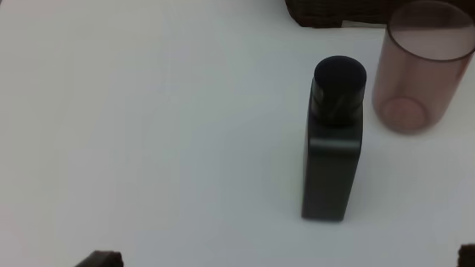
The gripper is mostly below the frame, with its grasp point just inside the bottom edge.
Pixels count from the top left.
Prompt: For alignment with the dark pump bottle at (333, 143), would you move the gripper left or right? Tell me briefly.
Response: Right, no doubt.

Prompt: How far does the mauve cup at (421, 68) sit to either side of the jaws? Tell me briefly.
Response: Close to 10.2 cm right.

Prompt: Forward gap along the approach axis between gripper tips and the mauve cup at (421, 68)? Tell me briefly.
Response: 25.3 cm or so.

